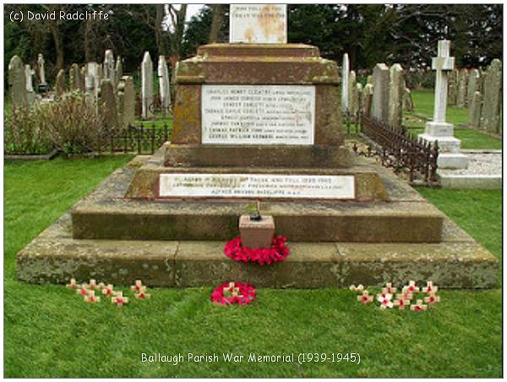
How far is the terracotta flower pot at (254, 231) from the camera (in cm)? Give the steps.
Opposite edges: (238, 231), (275, 231)
Actual size ≈ 30.2 cm
Size in the image = 275 − 238 = 37 px
Focal length ≈ 550 px
Depth = focal length × actual size / size in the image = 550 × 30.2 / 37 = 448.9 cm
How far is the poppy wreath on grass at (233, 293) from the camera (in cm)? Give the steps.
Opposite edges: (210, 294), (256, 294)
Actual size ≈ 37.3 cm
Size in the image = 256 − 210 = 46 px
Depth = focal length × actual size / size in the image = 550 × 37.3 / 46 = 446.0 cm
